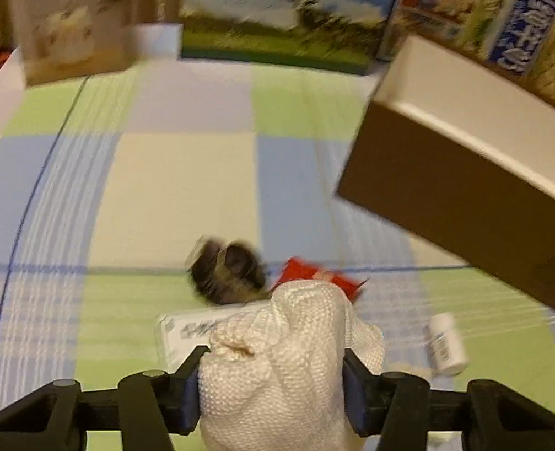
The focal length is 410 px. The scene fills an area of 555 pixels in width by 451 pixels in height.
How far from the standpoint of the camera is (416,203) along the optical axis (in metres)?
0.37

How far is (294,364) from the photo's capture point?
0.13 metres

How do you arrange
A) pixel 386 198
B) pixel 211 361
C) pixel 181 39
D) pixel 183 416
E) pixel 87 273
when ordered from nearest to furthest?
pixel 183 416 → pixel 211 361 → pixel 87 273 → pixel 386 198 → pixel 181 39

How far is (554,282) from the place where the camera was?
34.3 centimetres

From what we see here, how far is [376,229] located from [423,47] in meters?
0.28

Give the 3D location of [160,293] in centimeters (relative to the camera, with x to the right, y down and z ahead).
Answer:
(-9.1, 5.2, 30.9)

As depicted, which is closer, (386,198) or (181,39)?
(386,198)

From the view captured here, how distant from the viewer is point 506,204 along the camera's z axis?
319 millimetres

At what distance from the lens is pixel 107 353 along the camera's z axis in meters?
0.27

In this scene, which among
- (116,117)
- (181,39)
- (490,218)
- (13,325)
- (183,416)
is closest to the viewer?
(183,416)

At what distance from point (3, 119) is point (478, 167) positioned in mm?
505

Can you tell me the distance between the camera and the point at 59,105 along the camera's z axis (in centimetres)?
42.9

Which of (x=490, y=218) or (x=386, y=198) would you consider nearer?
(x=490, y=218)

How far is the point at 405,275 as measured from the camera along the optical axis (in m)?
0.36

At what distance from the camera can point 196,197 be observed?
37.6cm

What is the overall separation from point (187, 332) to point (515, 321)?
1.016ft

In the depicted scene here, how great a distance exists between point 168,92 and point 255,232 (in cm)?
23.1

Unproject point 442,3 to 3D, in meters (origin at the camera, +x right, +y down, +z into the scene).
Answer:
(0.252, -0.348, 0.533)

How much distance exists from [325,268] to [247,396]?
9.24 inches

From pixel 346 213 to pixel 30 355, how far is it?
12.06 inches

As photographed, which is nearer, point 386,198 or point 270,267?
point 270,267

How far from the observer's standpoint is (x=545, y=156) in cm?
49.5

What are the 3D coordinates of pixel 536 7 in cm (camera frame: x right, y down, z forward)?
(41.7, -36.5, 50.1)
